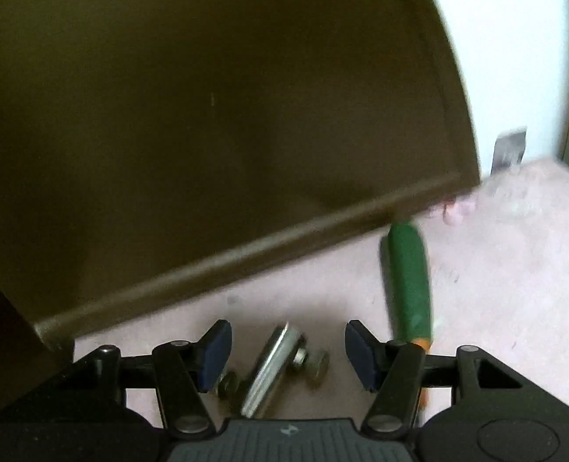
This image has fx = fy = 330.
Q1. Could you tell me how far apart the surface at (111, 27) and the surface at (266, 108) really are?
A1. About 8.0 cm.

Q2. Between the surface at (456, 149) and the surface at (111, 27), which is nearer the lens?
A2. The surface at (111, 27).

Q3. Which is at a greater distance from the camera, the surface at (200, 328) or the surface at (532, 162)?
A3. The surface at (532, 162).

Q4. How far does the surface at (92, 5) lie from the point of view of this shot?
A4. About 9.0 cm.

Q5. How far is the surface at (456, 149) from the surface at (532, 162)?
A5. About 15.8 cm.

Q6. For this image, determine the depth of the surface at (266, 108).
A6. About 14.6 cm.

Q7. What's the depth of the surface at (287, 376) in this frame?
A7. About 15.2 cm.

